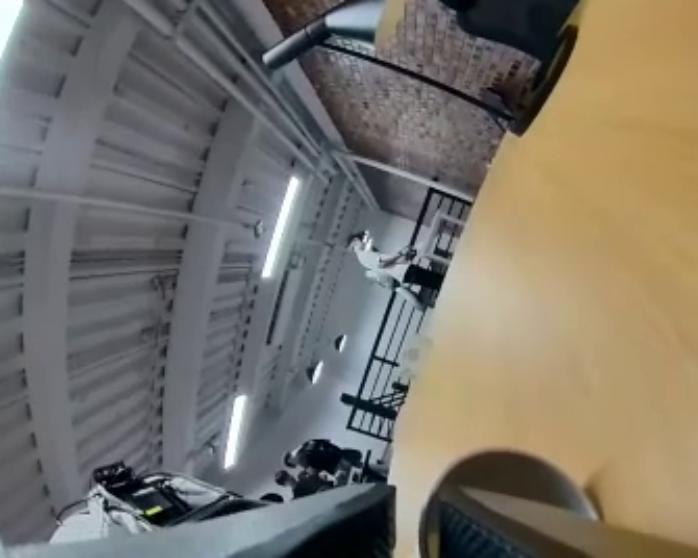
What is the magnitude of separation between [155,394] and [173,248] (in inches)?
63.45

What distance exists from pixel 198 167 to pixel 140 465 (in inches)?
128.74

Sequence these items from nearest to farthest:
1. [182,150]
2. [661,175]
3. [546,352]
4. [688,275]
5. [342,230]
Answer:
[688,275] → [661,175] → [546,352] → [182,150] → [342,230]

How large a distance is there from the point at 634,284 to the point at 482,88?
8.347 ft

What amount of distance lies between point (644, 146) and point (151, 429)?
4.310m

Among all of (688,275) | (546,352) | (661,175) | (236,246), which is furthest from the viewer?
(236,246)

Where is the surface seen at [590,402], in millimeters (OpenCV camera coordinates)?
(122, 61, 122)

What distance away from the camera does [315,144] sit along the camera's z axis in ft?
14.189

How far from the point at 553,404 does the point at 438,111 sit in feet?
10.210

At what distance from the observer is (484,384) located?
284 mm

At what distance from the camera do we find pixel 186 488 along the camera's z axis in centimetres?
77.9

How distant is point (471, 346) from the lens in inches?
14.94

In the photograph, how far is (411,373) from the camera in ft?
2.256

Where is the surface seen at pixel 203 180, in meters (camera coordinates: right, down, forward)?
(-1.420, -0.971, 3.014)

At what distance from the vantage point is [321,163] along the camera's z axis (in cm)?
484.9

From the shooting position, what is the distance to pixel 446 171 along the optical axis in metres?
4.152

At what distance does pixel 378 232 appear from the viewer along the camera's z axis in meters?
4.951

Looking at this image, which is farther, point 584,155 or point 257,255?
point 257,255

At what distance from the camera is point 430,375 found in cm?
60.3

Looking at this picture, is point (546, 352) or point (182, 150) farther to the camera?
point (182, 150)

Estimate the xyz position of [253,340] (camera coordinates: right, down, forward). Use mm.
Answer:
(-1502, 920, 4827)

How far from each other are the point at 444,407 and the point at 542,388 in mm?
253

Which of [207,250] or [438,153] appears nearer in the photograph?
[207,250]
